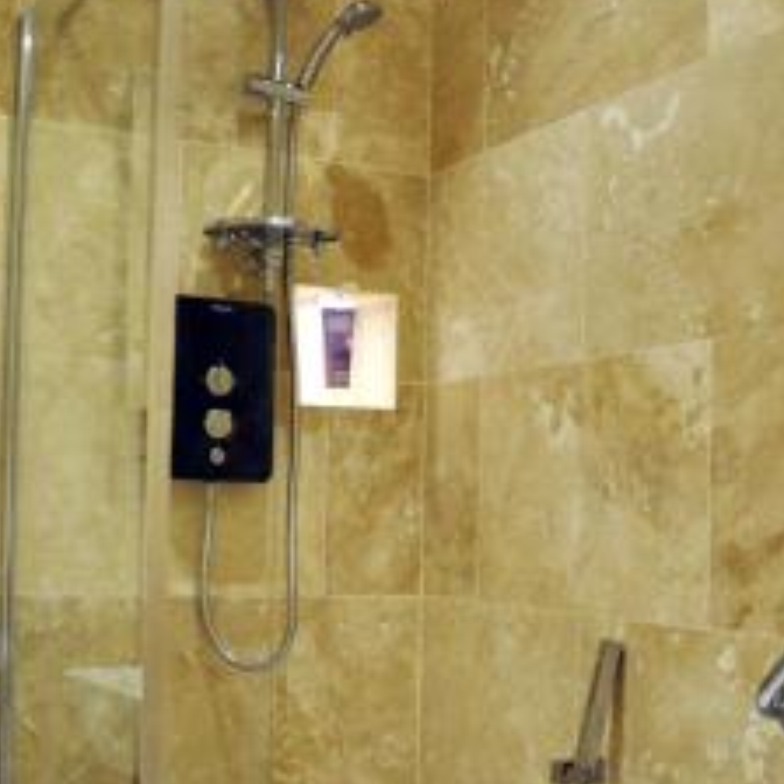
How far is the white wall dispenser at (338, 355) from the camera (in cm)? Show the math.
Edge pixels: (345, 290), (345, 409)
Actual size ≈ 24.4 cm
Apparent size = 409 - 290 = 119 px
Focal length ≈ 1300 px
Depth = focal length * actual size / apparent size = 1300 * 24.4 / 119 = 266.6 cm
